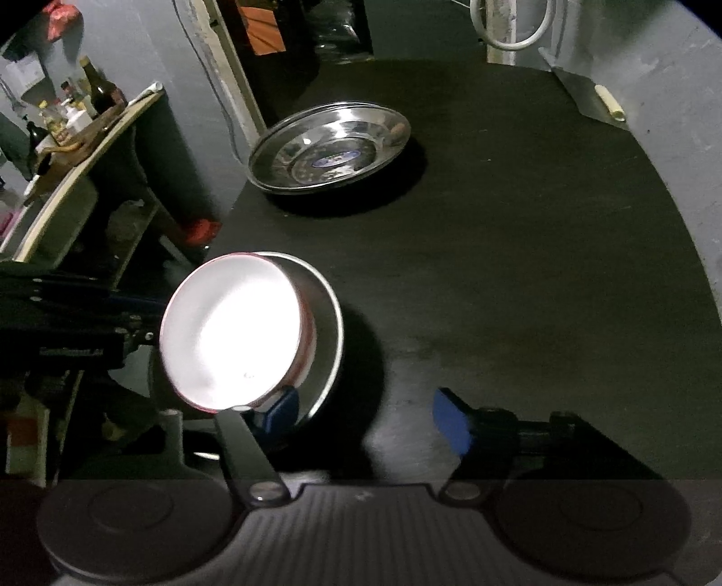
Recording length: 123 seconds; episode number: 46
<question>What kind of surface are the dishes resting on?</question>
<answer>A dark, smooth tabletop</answer>
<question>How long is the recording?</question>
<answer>123 seconds</answer>
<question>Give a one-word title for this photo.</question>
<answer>Dishes</answer>
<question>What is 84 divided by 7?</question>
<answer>12</answer>
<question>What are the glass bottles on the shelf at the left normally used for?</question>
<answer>They are normally used for storing and pouring liquids.</answer>
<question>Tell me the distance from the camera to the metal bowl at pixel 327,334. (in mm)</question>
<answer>159</answer>
